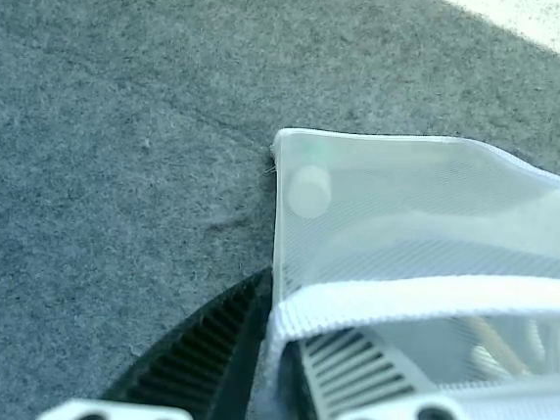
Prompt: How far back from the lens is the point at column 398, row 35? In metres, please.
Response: The z-distance from the camera to the point at column 398, row 35 is 0.306 metres.

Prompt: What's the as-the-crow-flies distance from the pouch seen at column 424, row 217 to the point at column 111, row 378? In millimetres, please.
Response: The pouch seen at column 424, row 217 and the point at column 111, row 378 sit about 214 millimetres from each other.

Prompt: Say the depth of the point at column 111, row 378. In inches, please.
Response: Seen from the camera, the point at column 111, row 378 lies at a depth of 10.7 inches.

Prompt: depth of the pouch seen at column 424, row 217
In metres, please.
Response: The range from the camera to the pouch seen at column 424, row 217 is 0.263 metres.

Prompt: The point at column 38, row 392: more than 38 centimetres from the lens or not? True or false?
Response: false

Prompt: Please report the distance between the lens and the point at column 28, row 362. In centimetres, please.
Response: The point at column 28, row 362 sits 27.4 centimetres from the camera.

